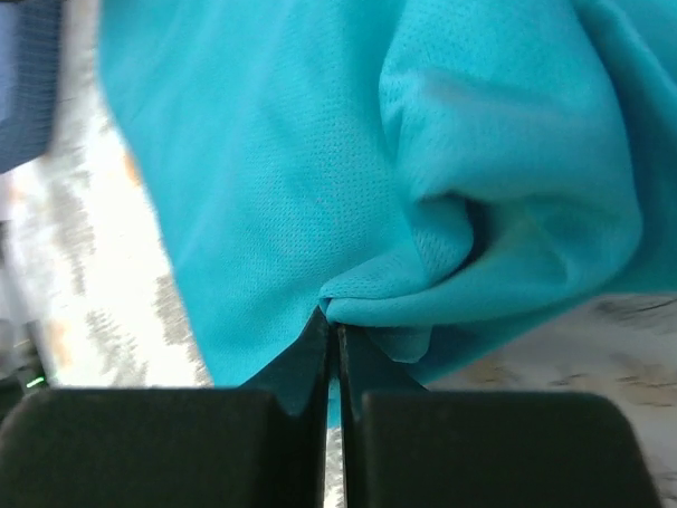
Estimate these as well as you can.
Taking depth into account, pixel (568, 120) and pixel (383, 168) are 0.049 meters apart.
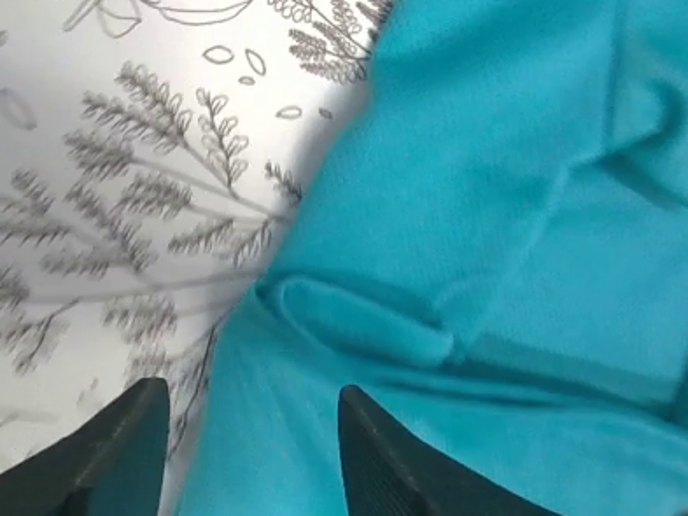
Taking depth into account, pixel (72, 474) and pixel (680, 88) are 0.172 meters apart.
